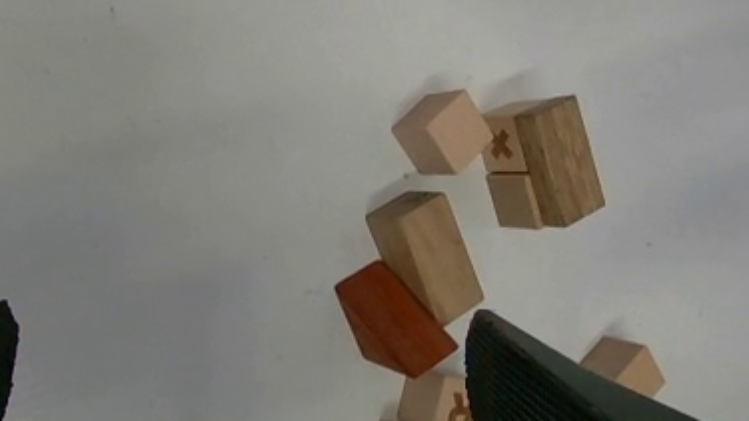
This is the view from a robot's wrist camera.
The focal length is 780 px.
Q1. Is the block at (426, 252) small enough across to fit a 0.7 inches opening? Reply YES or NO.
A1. NO

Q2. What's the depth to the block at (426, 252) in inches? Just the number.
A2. 14.5

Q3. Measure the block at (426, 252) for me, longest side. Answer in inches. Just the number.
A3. 2.6

